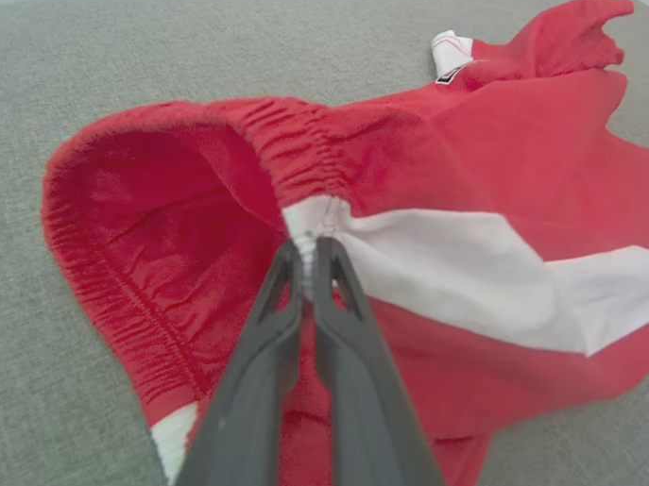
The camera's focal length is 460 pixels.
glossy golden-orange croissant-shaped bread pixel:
no glossy golden-orange croissant-shaped bread in this image
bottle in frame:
no
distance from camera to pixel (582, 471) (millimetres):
161
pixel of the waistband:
(301, 130)
